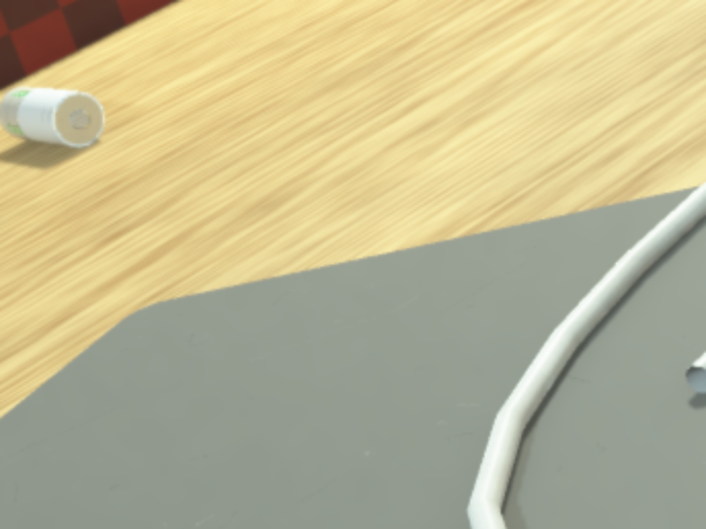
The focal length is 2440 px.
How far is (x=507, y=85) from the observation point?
0.66 meters

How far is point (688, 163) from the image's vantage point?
51.9 centimetres

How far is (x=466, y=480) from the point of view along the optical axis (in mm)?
383

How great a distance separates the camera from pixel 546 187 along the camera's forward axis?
0.54m

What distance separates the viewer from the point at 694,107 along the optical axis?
0.56m

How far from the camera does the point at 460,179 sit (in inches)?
22.73

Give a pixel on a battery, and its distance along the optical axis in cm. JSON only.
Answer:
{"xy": [52, 115], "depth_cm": 80.1}

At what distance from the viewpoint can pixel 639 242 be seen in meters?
0.46
